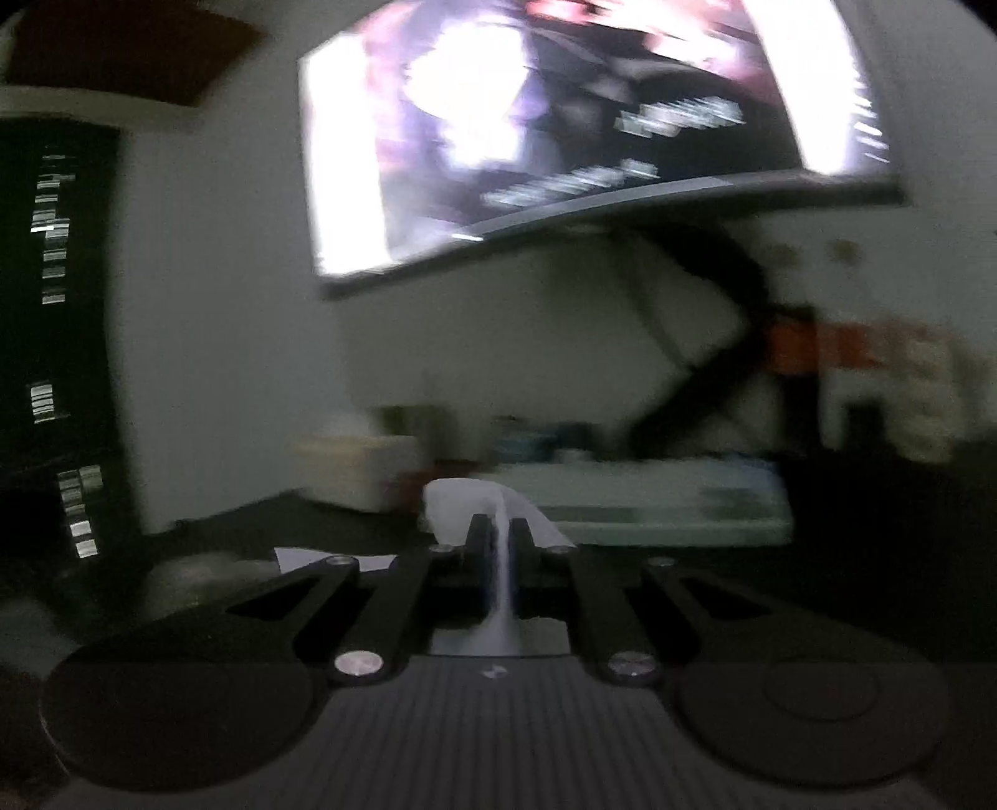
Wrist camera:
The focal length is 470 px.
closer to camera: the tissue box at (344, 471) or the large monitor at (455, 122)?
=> The large monitor is the nearer one.
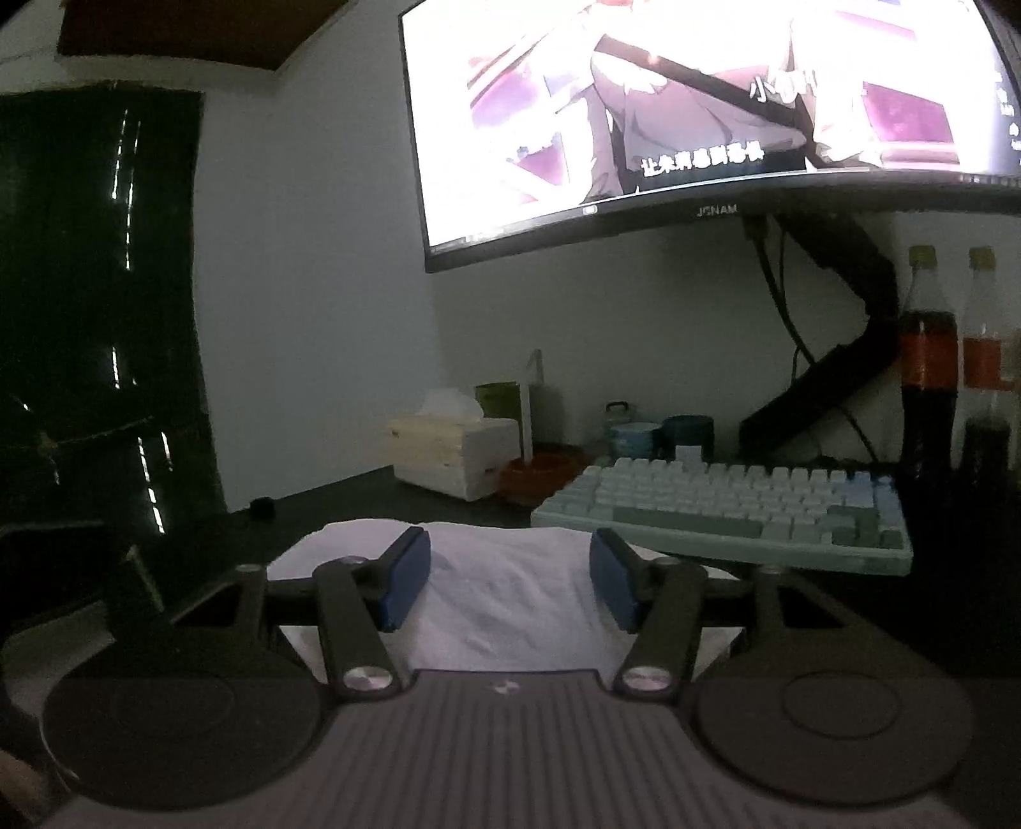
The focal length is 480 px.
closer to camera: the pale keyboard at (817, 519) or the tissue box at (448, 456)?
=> The pale keyboard is the nearer one.
